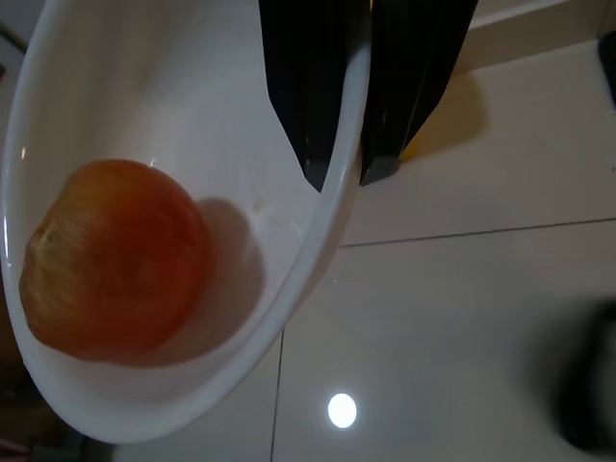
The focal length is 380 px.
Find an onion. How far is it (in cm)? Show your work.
Pixel: (113, 258)
Edges: (63, 352), (171, 178)
Apparent size = sqrt((171 - 63)**2 + (352 - 178)**2) = 205 px
Physical size ~ 6.1 cm
Distance from the camera = focal length * physical size / apparent size = 380 * 6.1 / 205 = 11.3 cm
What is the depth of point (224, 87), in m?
0.144
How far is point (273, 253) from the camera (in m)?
0.120
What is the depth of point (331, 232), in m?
0.070
